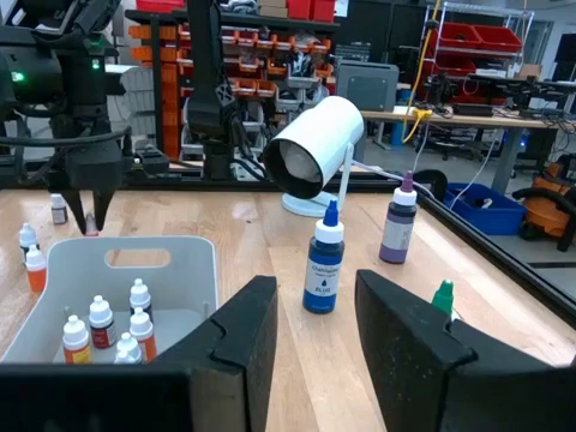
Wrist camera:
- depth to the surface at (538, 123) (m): 2.39
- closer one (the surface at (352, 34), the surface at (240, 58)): surface at (240, 58)
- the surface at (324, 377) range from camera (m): 0.31
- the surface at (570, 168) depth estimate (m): 2.25
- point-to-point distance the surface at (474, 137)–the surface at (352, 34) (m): 1.51
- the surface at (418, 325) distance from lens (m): 0.07
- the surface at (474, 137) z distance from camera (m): 3.73
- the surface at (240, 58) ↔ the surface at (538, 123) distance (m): 1.83
